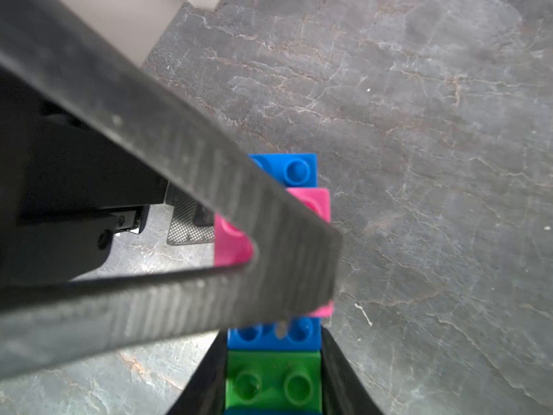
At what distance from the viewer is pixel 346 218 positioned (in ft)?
0.515

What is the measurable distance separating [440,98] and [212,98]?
16.3cm

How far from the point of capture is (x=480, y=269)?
14.6cm

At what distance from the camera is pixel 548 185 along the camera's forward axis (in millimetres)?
148

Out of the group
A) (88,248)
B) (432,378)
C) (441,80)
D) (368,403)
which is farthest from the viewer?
(441,80)

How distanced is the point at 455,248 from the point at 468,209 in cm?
2.6

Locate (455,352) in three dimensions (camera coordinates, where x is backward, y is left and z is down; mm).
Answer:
(-142, -109, 82)

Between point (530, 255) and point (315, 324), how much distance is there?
0.530 feet

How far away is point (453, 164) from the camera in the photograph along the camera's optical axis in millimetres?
155

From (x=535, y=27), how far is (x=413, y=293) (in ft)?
0.620

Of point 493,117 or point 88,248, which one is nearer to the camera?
point 88,248

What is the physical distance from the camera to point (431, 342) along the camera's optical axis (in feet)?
0.472

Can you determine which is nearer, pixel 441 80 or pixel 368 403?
pixel 368 403

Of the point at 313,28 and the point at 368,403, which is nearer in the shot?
the point at 368,403

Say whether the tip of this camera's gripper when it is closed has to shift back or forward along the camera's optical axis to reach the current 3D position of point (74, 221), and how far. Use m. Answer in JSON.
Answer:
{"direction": "back", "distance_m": 0.022}

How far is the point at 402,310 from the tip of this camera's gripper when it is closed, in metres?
0.096

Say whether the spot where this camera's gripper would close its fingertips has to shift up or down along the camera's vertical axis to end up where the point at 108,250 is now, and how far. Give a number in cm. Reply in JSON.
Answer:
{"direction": "up", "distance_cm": 3.4}

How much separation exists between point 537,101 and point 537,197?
60 mm

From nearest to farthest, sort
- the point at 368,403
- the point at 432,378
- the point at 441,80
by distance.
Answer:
the point at 368,403, the point at 432,378, the point at 441,80

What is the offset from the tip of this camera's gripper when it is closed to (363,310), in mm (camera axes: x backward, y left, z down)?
(-54, -56, 11)

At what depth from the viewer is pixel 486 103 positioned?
0.516 feet

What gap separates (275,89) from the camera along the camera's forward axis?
173 mm

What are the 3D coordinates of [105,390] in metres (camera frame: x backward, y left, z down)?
(-0.159, 0.117, 0.117)

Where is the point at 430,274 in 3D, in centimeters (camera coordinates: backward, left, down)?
(-14.8, -9.8, 3.9)

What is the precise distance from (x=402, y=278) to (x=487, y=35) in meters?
0.169

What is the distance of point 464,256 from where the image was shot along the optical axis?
5.82 inches

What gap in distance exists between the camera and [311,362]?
7.2 cm
